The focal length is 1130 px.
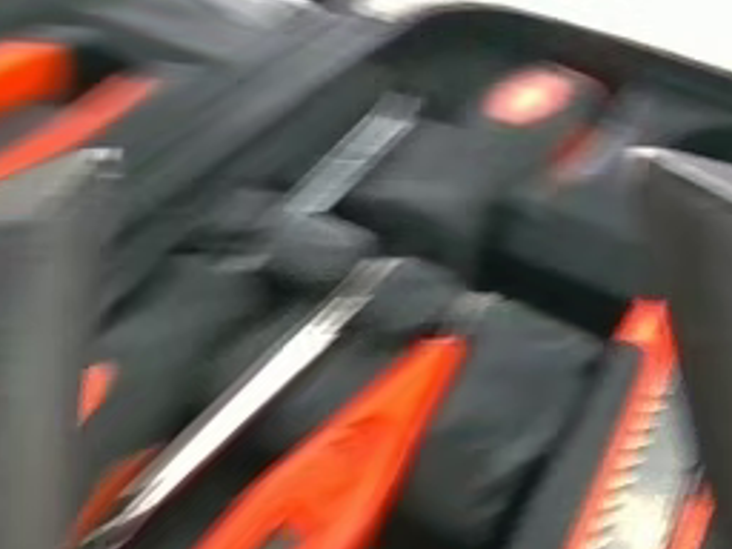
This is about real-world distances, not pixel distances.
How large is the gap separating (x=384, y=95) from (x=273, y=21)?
37 mm

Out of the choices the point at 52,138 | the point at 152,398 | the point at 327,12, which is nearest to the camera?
the point at 152,398

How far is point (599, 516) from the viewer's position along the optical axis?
0.570ft

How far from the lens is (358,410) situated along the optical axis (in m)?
0.185

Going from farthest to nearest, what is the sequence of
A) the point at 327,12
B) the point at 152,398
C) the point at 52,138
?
the point at 327,12
the point at 52,138
the point at 152,398

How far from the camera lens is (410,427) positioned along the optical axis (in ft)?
0.599

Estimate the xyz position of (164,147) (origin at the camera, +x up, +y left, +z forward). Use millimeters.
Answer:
(26, 41, 228)

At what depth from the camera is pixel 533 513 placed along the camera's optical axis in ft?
0.575

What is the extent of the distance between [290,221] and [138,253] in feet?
0.103

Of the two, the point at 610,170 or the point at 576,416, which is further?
the point at 610,170

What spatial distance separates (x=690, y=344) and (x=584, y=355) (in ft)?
0.355

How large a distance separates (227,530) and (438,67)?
6.41 inches

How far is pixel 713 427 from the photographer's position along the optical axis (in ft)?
0.296

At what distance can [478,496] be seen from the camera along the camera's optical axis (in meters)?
0.176

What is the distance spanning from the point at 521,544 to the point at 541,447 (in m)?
0.019

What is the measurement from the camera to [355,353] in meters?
0.198

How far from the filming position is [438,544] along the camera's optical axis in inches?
6.87

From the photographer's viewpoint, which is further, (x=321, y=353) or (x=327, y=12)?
(x=327, y=12)

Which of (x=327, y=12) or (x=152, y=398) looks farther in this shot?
(x=327, y=12)

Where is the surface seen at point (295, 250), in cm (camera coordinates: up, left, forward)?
(0.5, 1.3, 21.4)

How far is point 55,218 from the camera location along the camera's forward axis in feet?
0.276

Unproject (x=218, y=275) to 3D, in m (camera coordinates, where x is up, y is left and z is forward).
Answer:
(0.000, 0.027, 0.205)

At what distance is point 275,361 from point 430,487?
3.5cm
